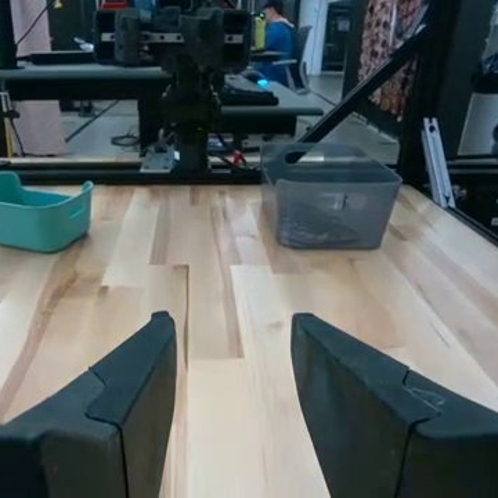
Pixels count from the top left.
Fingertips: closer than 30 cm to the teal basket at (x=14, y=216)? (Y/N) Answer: N.
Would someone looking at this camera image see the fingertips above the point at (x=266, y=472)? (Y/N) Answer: Y.
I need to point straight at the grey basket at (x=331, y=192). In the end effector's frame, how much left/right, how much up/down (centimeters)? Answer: Right: 13.5 cm, down: 4.8 cm.
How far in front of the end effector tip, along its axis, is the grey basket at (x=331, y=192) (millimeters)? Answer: 379 mm.
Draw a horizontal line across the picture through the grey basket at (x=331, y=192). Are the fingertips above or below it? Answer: Below.
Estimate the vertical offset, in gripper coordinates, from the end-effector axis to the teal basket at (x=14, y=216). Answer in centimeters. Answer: Down: 7.3 cm.
